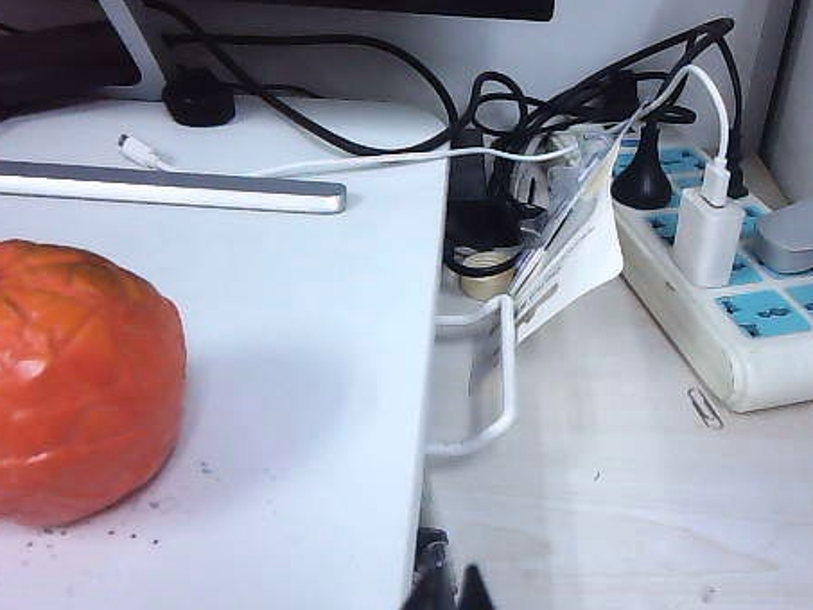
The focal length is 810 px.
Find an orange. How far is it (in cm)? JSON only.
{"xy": [54, 381], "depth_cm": 19.9}
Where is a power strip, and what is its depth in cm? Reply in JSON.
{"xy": [754, 286], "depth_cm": 41.2}
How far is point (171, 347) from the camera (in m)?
0.233
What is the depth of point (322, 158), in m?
0.448
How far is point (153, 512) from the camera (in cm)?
23.6
